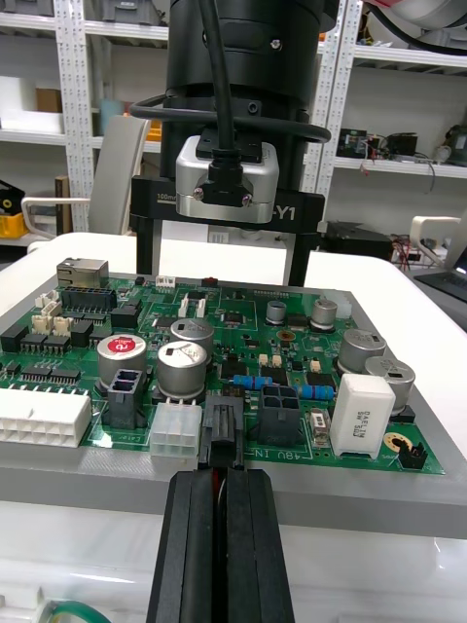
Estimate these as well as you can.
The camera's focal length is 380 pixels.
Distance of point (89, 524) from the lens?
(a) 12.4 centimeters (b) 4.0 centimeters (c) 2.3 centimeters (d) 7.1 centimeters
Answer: a
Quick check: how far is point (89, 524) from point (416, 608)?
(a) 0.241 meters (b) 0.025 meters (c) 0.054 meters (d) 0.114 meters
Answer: d
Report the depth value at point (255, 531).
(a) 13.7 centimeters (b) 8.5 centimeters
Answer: b
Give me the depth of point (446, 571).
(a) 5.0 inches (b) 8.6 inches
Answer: a
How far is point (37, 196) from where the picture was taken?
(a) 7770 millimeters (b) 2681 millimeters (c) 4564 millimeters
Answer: b
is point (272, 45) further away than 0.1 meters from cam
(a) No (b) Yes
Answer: b
